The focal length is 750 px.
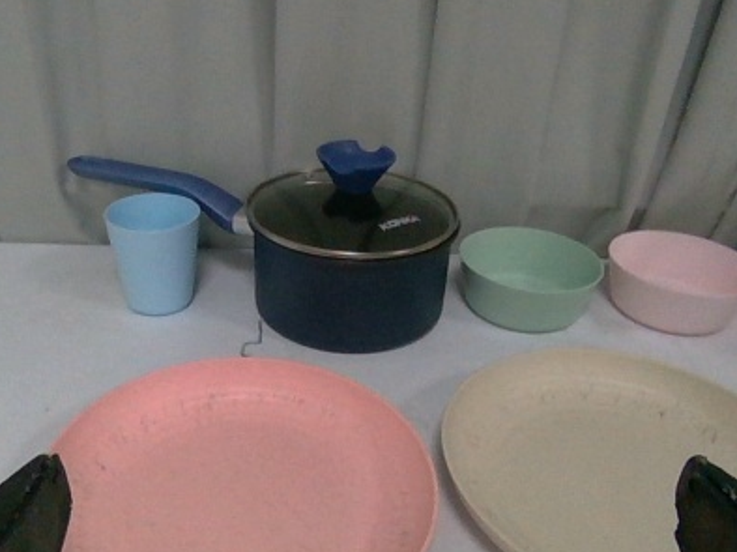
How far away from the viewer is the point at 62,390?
52.0cm

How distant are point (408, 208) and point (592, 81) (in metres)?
0.20

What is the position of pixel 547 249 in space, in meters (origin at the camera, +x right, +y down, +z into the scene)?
(0.160, -0.023, 0.699)

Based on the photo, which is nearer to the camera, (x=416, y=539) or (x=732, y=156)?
(x=416, y=539)

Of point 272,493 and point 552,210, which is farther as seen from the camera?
point 552,210

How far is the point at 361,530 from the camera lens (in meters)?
0.42

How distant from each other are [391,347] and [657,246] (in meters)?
0.29

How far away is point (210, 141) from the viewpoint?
644 mm

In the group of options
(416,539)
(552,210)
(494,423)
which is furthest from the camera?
(552,210)

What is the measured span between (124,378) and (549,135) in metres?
0.41

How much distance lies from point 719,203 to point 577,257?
0.16m

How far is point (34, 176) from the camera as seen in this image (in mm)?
649

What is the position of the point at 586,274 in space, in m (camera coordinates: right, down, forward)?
(0.184, -0.001, 0.660)

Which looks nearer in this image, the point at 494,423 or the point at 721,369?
the point at 494,423

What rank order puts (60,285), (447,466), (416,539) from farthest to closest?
(60,285) → (447,466) → (416,539)

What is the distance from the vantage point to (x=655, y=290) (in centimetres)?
63.3

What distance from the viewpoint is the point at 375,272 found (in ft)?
1.78

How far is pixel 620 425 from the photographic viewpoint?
0.52 meters

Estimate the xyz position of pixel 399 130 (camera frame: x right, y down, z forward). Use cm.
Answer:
(2.5, -12.5, 65.5)

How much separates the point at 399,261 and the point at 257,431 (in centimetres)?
15.9

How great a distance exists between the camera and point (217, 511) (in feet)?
1.40

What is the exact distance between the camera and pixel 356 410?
0.49 meters

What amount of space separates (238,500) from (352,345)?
17.9 centimetres
